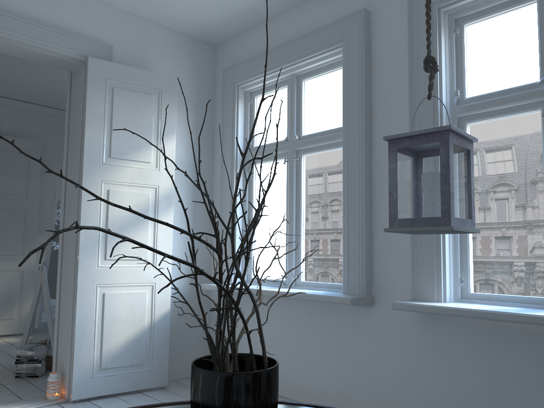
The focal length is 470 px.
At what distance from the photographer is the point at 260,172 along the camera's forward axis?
1.03 m

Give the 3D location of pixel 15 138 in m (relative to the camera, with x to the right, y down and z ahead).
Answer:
(-3.08, -0.89, 5.65)

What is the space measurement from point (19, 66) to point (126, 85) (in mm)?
1960

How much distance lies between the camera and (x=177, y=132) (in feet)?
12.6

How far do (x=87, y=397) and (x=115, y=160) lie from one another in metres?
1.62

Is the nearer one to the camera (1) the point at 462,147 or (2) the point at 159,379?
(1) the point at 462,147

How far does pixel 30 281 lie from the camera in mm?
5641

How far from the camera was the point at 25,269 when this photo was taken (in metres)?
5.62

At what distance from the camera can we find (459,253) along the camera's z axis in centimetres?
251

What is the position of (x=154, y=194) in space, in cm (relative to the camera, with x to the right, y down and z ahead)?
(-87, -14, 350)

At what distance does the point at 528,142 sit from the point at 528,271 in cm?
63

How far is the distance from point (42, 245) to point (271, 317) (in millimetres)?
2970

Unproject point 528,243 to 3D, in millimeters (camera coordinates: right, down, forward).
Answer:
(1257, 151, 2304)

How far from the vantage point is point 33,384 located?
3525 millimetres

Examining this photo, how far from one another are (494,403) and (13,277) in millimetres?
5255

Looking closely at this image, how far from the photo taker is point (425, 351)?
2.56 m

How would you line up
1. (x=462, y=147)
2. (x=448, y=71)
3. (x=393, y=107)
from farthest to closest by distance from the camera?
(x=393, y=107) > (x=448, y=71) > (x=462, y=147)

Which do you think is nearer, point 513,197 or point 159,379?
point 513,197

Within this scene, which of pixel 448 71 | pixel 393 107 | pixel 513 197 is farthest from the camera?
pixel 393 107

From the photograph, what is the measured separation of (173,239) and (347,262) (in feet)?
4.98

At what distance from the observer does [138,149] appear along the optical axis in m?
3.44

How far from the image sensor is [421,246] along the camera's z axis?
2554 mm
